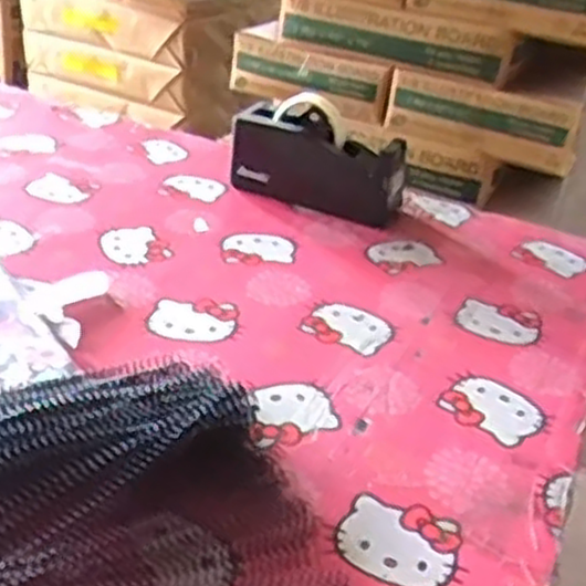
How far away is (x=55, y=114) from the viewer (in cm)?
119.9

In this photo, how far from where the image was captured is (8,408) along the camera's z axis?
0.599 meters

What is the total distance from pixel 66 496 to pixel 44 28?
2.127 m

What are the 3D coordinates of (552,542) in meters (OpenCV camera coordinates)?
(0.174, 0.168, 0.594)

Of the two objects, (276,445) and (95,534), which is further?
(276,445)

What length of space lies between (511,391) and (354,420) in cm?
15.1

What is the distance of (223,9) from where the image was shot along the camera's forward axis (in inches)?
91.62

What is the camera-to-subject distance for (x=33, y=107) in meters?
1.193

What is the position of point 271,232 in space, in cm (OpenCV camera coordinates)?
(-2.4, -6.7, 95.5)

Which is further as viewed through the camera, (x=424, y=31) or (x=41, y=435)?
(x=424, y=31)

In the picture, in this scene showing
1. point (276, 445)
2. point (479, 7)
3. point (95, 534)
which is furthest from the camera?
point (479, 7)

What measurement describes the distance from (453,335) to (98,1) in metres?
1.745

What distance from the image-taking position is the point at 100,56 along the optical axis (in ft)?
7.892

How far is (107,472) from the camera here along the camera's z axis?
0.570m

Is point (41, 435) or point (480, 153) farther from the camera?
point (480, 153)

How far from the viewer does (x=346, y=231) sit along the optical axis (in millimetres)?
970

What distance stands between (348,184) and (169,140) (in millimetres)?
299

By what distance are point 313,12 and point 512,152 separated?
552mm

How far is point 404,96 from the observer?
1882mm

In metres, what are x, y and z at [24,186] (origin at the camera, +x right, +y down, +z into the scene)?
(-0.311, -0.124, 0.980)

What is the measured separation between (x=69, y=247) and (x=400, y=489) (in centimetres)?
43.9

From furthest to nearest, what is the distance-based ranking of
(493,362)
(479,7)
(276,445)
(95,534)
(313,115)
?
(479,7) > (313,115) > (493,362) > (276,445) > (95,534)

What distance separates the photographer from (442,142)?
1883mm
